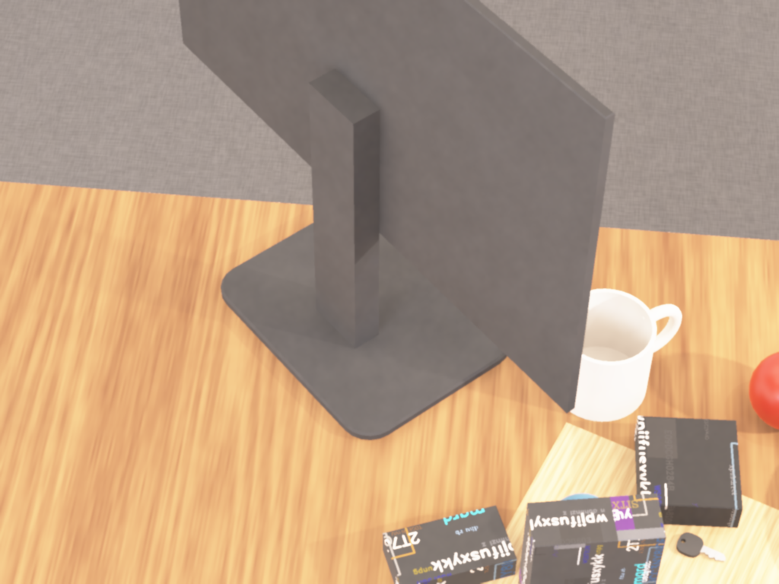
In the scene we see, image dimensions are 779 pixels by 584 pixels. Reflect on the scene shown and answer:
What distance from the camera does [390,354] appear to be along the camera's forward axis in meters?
1.64

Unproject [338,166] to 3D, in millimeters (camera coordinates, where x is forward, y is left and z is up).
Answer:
(1495, 39, 96)

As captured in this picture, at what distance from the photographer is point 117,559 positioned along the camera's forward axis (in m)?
1.52

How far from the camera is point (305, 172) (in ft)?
9.44

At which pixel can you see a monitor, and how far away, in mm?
(423, 174), 1446 mm

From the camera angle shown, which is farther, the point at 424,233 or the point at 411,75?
the point at 424,233

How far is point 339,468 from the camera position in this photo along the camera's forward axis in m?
1.58

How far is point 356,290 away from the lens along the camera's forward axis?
5.212 ft

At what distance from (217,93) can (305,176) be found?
8.69 inches

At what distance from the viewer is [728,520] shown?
5.048 feet

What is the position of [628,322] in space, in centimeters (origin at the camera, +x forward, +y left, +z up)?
(162.0, -19.9, -2.5)

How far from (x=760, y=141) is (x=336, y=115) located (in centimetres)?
158.7

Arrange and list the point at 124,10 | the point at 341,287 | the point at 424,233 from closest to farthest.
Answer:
the point at 424,233, the point at 341,287, the point at 124,10

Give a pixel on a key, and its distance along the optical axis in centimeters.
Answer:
(696,547), 153.1 centimeters

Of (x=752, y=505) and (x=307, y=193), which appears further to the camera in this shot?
(x=307, y=193)

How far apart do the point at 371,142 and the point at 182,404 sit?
0.30m

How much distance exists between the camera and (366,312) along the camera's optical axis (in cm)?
162.0

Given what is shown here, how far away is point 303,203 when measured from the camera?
2836 millimetres

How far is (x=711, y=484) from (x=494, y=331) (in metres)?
0.22
